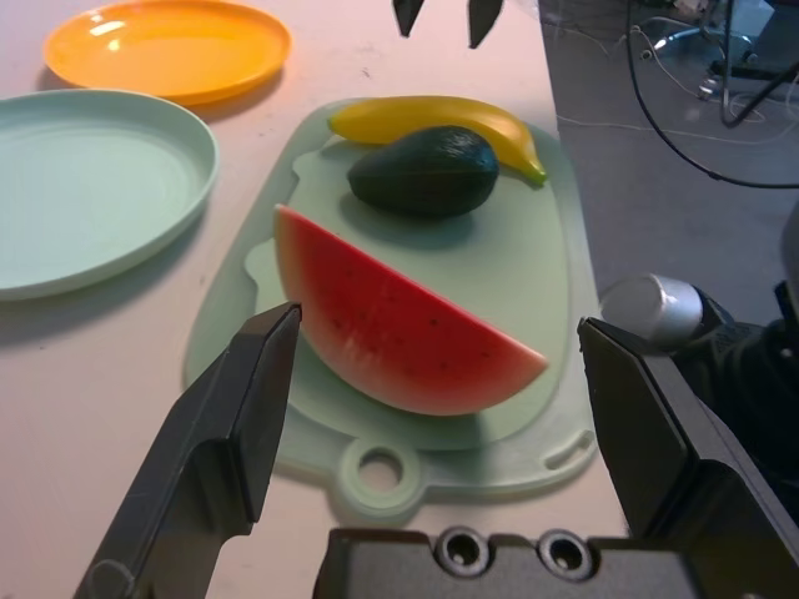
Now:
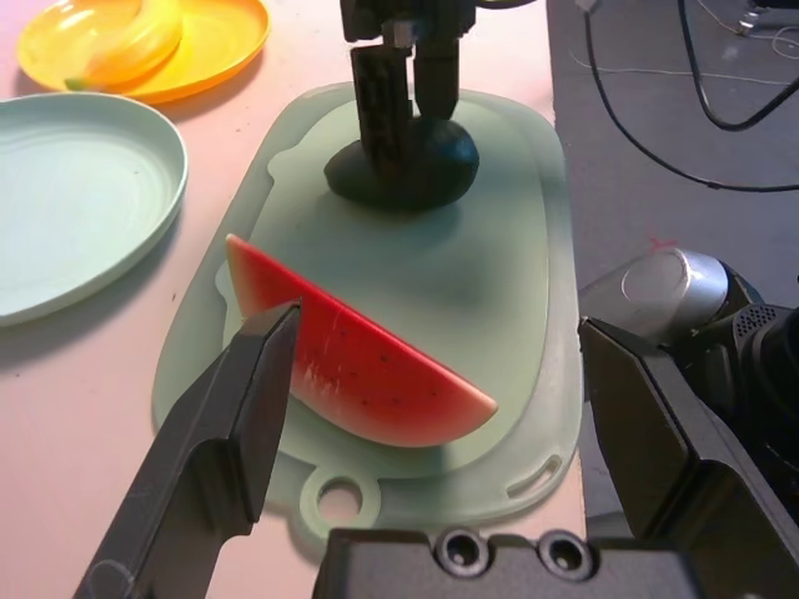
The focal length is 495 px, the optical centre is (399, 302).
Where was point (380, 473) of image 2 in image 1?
[419, 444]
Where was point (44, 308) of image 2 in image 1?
[75, 281]
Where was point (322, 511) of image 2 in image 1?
[363, 480]
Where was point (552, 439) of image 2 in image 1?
[583, 417]
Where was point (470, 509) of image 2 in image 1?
[509, 479]
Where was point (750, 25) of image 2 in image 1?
[710, 91]
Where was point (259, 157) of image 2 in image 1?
[283, 159]
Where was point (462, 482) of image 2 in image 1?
[501, 453]
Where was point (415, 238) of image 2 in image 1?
[438, 236]
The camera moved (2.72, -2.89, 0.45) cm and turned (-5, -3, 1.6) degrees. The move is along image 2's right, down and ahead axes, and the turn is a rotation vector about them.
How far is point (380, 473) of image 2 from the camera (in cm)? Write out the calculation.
Same point in image 1: (419, 444)
Lens distortion: small
With the camera's turn undone = (419, 444) rotated by (5, 3, -1.6) degrees = (448, 398)
Disparity in y = 398 - 473 = -75 px
Pixels from centre = 398 - 302 = 96 px
Depth = (focal length * move down - pixels from centre * move ahead) / disparity = (495 * (-2.89) - 96 * 0.45) / (-75) = (-1430.55 - 43.2) / (-75) = -1473.75 / (-75) = 19.6 cm
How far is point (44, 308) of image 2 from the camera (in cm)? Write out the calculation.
Same point in image 1: (75, 281)
Lens distortion: small
With the camera's turn undone = (75, 281) rotated by (5, 3, -1.6) degrees = (108, 247)
Disparity in x = 108 - 44 = 64 px
Pixels from centre = 108 - 399 = -291 px
Depth = (focal length * move right - pixels from centre * move ahead) / disparity = (495 * 2.72 - (-291) * 0.45) / 64 = (1346.4 - (-130.95)) / 64 = 1477.35 / 64 = 23.1 cm
